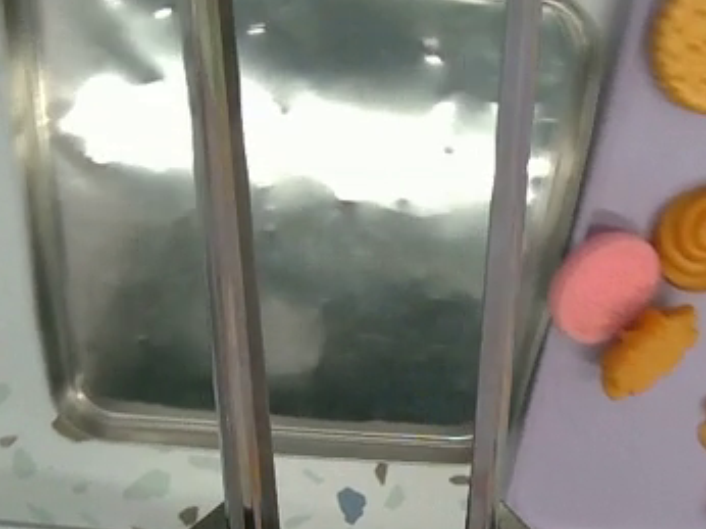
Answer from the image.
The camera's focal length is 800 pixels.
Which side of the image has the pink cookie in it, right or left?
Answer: right
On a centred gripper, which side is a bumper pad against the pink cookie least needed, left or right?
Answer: left
